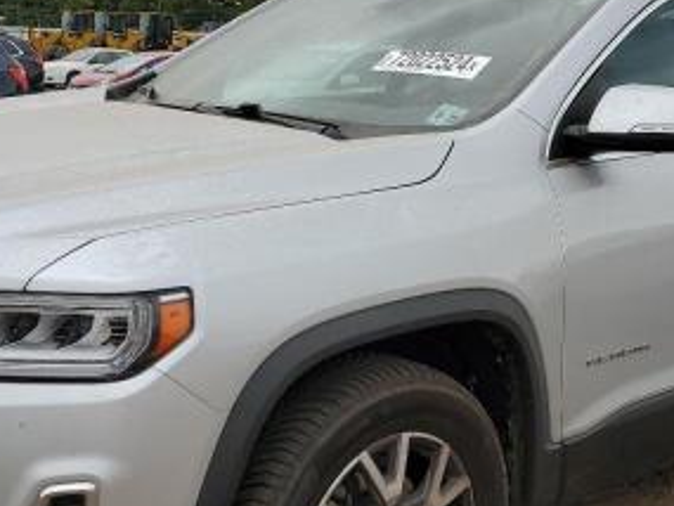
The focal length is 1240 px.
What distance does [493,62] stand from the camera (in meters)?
3.18

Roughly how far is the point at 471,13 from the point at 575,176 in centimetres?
70

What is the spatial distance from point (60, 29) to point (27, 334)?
57291 millimetres

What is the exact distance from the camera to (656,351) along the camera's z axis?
3229mm

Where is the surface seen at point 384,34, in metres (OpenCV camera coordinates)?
(0.14, -0.62, 3.54)

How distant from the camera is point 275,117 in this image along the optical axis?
3.23 meters

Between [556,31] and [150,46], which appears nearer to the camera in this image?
[556,31]

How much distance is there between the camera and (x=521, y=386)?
9.62ft

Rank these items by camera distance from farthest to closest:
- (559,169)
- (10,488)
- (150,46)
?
1. (150,46)
2. (559,169)
3. (10,488)

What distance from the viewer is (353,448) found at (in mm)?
2542

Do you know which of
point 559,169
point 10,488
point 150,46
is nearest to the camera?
point 10,488

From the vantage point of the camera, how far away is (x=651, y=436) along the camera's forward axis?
329 centimetres

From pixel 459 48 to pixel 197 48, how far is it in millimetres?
1202

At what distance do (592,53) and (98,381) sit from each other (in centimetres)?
159

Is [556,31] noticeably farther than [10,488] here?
Yes

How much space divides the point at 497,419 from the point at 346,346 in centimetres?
70

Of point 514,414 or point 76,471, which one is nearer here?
point 76,471

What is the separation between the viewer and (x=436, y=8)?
357cm

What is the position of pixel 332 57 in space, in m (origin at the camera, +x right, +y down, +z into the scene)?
(-0.01, -0.56, 3.56)

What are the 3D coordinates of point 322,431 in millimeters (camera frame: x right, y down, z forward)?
(-28, 360, 2480)

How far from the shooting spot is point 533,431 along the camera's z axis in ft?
9.76

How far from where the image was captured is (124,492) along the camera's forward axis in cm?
224

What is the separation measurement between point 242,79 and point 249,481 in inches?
61.6
